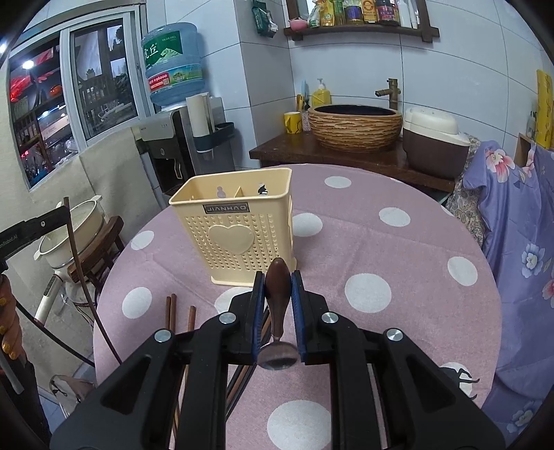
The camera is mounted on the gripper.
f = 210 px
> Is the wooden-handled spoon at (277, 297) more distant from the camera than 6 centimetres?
yes
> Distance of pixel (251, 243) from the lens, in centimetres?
25.1
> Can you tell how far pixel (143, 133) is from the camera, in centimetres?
78.8
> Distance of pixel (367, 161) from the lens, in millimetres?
623
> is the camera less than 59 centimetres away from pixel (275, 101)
no
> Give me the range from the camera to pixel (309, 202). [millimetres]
470
